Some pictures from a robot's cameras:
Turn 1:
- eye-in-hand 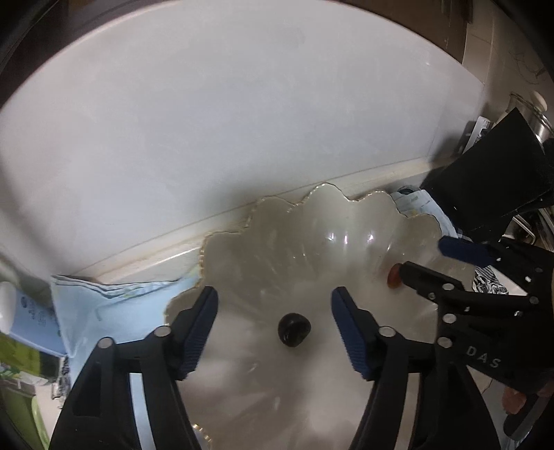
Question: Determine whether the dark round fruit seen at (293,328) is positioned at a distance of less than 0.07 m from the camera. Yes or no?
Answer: No

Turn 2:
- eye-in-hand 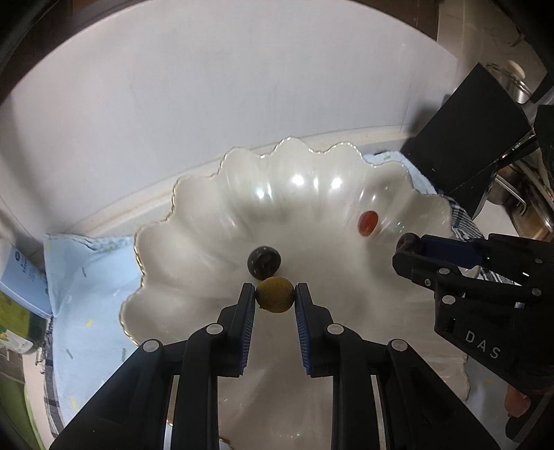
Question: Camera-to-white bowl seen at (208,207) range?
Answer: Roughly 0.188 m

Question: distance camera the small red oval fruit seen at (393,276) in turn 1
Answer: Roughly 0.195 m

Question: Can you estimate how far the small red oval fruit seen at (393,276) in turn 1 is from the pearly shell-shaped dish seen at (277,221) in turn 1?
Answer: Roughly 0.135 m

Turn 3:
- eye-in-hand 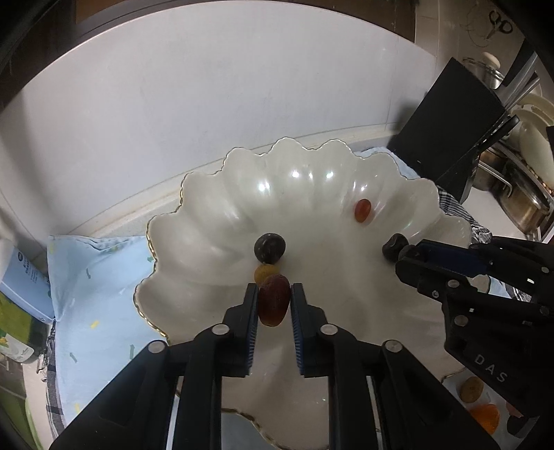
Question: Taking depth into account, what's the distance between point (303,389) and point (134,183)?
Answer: Roughly 0.248 m

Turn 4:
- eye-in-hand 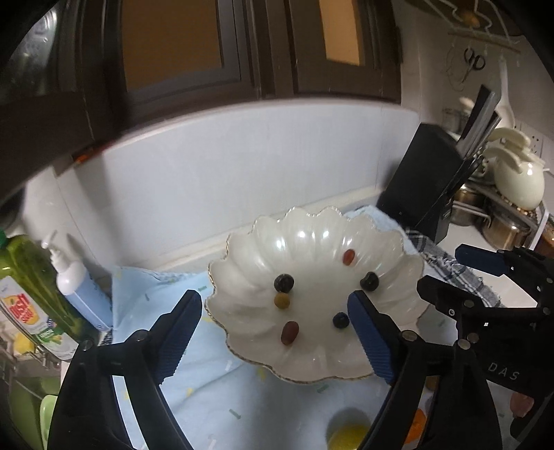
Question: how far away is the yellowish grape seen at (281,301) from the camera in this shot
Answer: Roughly 0.268 m

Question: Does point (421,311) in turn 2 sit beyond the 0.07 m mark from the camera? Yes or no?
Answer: Yes

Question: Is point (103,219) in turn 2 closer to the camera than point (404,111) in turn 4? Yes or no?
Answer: Yes

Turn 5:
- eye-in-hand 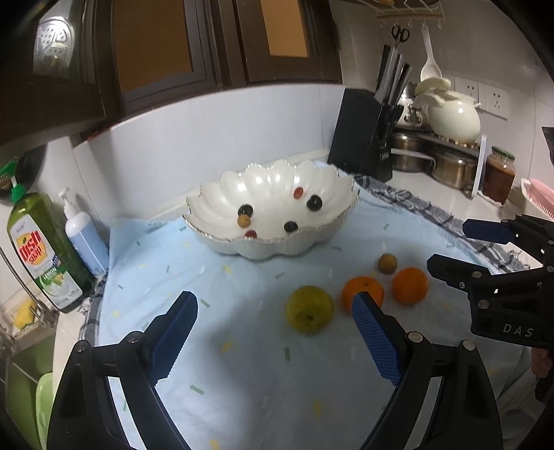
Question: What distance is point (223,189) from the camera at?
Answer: Roughly 0.411 m

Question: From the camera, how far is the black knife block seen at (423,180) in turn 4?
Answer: Roughly 0.311 m

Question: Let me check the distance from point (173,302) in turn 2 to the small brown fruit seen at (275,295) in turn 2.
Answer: Roughly 0.083 m

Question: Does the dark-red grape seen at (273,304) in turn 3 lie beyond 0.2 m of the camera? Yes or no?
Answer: No

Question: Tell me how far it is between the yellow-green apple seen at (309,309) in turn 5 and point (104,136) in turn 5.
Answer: Roughly 0.424 m

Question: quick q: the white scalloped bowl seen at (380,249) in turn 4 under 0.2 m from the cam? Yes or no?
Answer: No

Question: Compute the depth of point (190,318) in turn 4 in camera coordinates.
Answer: Roughly 0.093 m

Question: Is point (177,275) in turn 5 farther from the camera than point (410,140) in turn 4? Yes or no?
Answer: No

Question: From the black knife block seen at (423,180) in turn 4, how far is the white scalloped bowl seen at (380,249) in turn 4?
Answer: Roughly 0.163 m

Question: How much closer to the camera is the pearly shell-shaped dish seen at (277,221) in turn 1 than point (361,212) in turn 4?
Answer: 0.200 m

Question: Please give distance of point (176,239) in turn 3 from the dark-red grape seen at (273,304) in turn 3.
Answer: Roughly 0.104 m

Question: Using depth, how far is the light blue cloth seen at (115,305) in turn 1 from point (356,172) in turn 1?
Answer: Roughly 0.321 m

